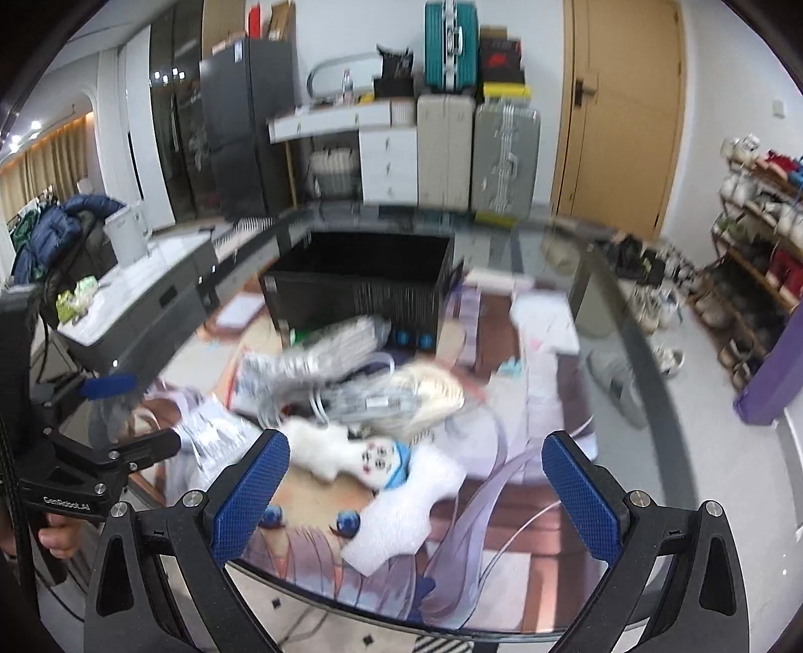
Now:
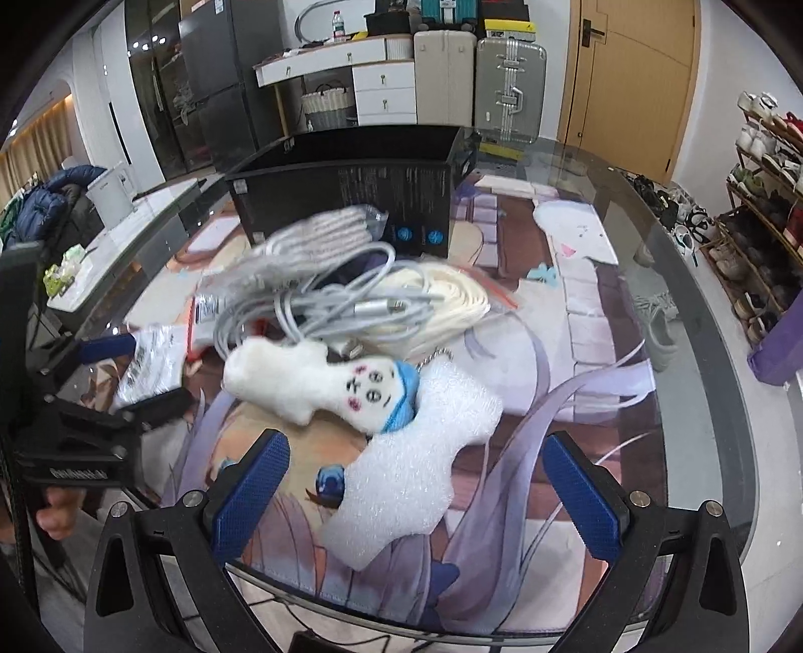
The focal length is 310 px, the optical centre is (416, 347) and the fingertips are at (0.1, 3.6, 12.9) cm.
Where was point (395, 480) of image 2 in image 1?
[393, 520]
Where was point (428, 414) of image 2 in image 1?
[415, 478]
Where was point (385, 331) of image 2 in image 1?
[387, 421]
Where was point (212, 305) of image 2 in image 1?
[253, 386]
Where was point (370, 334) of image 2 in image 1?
[376, 422]
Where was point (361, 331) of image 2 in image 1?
[370, 419]
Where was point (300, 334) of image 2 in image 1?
[327, 419]
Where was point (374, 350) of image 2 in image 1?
[380, 432]
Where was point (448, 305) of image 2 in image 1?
[432, 400]
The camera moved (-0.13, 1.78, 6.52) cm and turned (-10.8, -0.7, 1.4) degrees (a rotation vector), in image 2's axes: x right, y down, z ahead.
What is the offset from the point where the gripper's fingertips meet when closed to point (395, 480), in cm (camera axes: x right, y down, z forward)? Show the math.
Same point in image 1: (393, 520)
Lens distortion: too large to triangulate
Estimated depth ≈ 10.3 cm
Right of the camera ≈ -0.7 cm
Down from the camera ≈ 4.7 cm
Offset = (right, down, depth) - fingertips = (-0.7, 4.7, 10.3) - (0.1, 3.6, 12.9) = (-0.8, 1.1, -2.6) cm
Between the fingers? maybe
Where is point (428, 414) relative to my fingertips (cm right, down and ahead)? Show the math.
Same point in image 1: (415, 478)
Lens distortion: small
Without the rotation = (415, 478) rotated by (10.8, 0.7, -1.4) degrees = (421, 413)
Shift in x = 421 - 428 = -7 px, too small to triangulate
Estimated depth ≈ 11.8 cm
Right of the camera = (x - centre x) * depth / focal length = (428 - 416) * 11.8 / 310 = 0.5 cm
Down from the camera = (y - centre y) * depth / focal length = (414 - 347) * 11.8 / 310 = 2.6 cm
Offset = (right, down, depth) - fingertips = (0.5, 2.6, 11.8) - (0.1, 3.6, 12.9) = (0.4, -1.0, -1.1) cm
Between the fingers? maybe
